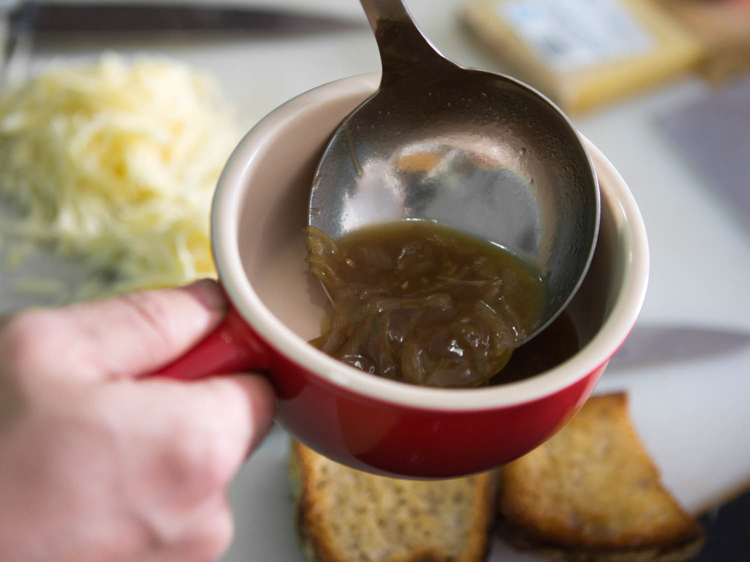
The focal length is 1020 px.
Question: In this picture, how far from the camera is the red mug? Report lengths in millimeters. Leave out the unit.
Answer: 266

Question: How far apart, point to point, are the red mug at pixel (363,396) and the spot at (323,245)? Report lengths in millimeters. Leave out the unit.
Answer: 89

Question: Which is nearer in depth, the spot at (323,245) or the spot at (40,434)?
Answer: spot at (40,434)

Question: distance from camera to the spot at (135,347)? Report lengths in millimeters. Leave out the unit.
Answer: 277

Question: How far is the spot at (52,319) from where the picture was taken? Report lengths in millimeters. Leave out the unit.
Answer: 277

